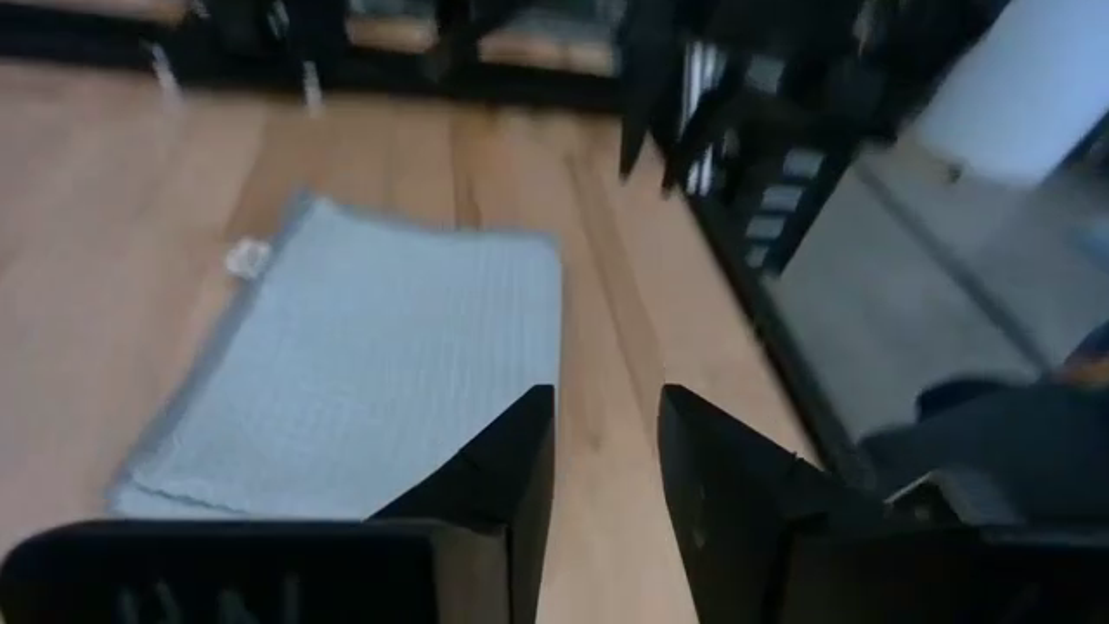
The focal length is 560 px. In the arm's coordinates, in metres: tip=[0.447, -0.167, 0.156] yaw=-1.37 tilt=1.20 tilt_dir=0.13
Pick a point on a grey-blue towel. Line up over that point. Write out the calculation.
Grey-blue towel: pixel (363, 375)
Where the gripper would land: below the image
Offset right in the image ≈ -0.085 m
Offset up in the image ≈ 0.125 m
Image right, in the arm's axes = (cos(yaw), sin(yaw)) = (cos(-1.37), sin(-1.37)) = (0.199, -0.980)
Image up, in the arm's axes = (-sin(yaw), cos(yaw)) = (0.980, 0.199)
Move = offset right * image right + offset up * image up = -0.085 * (0.199, -0.980) + 0.125 * (0.980, 0.199) = (0.106, 0.108) m
Target = tip + move = (0.447, -0.167) + (0.106, 0.108) = (0.553, -0.059) m
Distance to move = sqrt(0.106^2 + 0.108^2) = 0.151 m
Lined up to begin with (within 0.02 m)? 0.151 >= 0.02, so no
